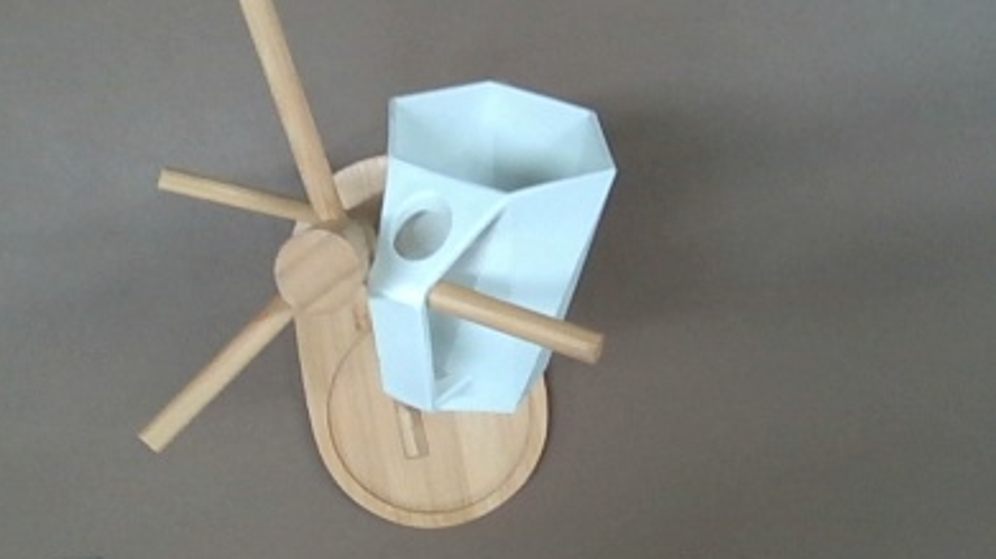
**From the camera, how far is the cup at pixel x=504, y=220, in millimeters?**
Its depth is about 322 millimeters.

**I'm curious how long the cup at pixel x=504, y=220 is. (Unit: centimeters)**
around 12.3 centimeters

